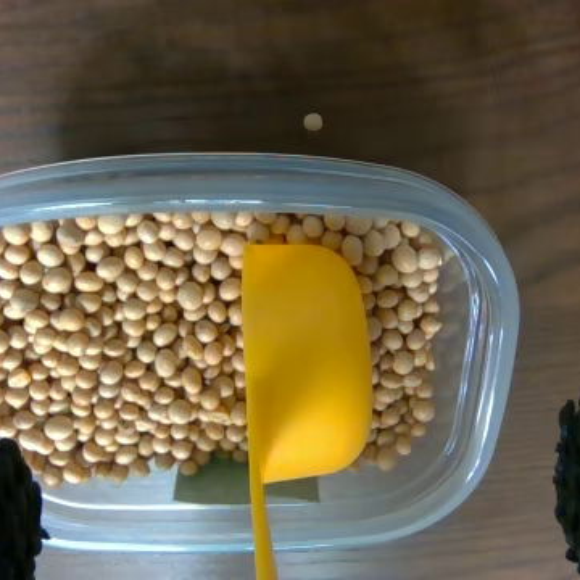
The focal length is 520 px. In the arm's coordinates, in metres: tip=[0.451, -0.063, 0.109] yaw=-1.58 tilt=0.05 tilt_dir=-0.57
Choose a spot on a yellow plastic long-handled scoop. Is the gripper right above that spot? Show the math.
Yellow plastic long-handled scoop: pixel (305, 323)
Where the gripper would land: (273, 369)
Error right in the image ≈ 0.008 m
Error up in the image ≈ 0.010 m
Image right, in the arm's axes = (cos(yaw), sin(yaw)) = (cos(-1.58), sin(-1.58)) = (-0.009, -1.000)
Image up, in the arm's axes = (-sin(yaw), cos(yaw)) = (1.000, -0.009)
Move = error right × image right + error up × image up = 0.008 × (-0.009, -1.000) + 0.010 × (1.000, -0.009) = (0.010, -0.008) m
New position = tip + move = (0.451, -0.063) + (0.010, -0.008) = (0.461, -0.071) m
Distance to move = √(0.010² + (-0.008)²) = 0.013 m
Lined up (within 0.02 m)? 0.013 < 0.02, so yes
